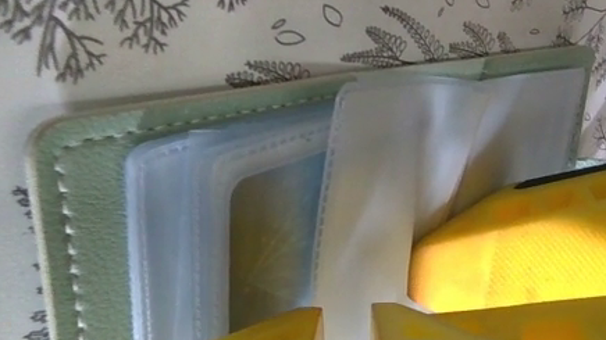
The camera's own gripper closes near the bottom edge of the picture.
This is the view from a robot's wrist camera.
Sideways move to line up with the pale green card holder near column 78, row 153, please. left: 38 mm
What's the vertical misalignment between the gripper heading and the pale green card holder near column 78, row 153, seen in the wrist cam? up: 37 mm
